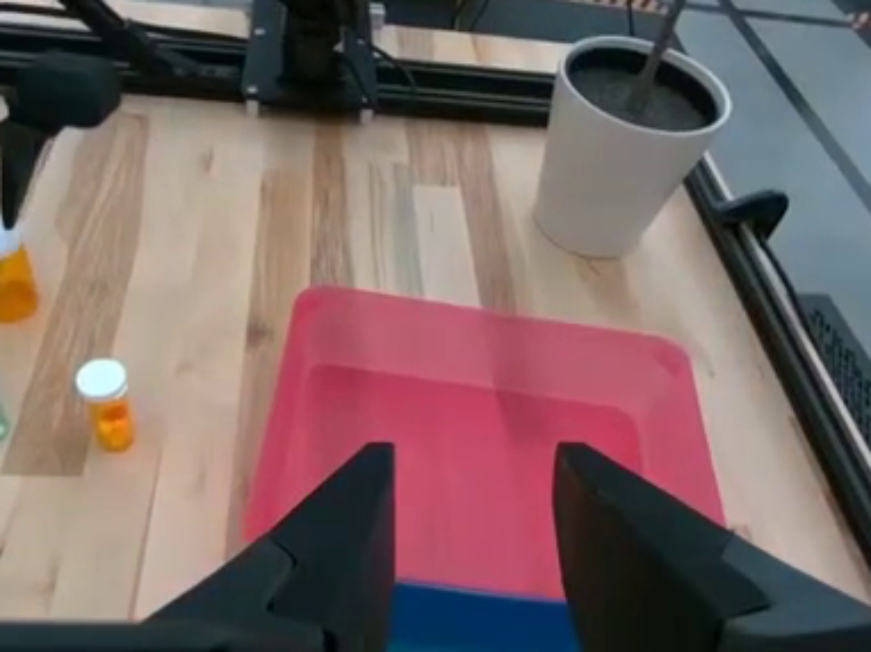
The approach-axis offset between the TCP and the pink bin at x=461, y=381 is 40.2cm.
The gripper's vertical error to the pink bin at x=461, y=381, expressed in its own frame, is 15.9cm down.
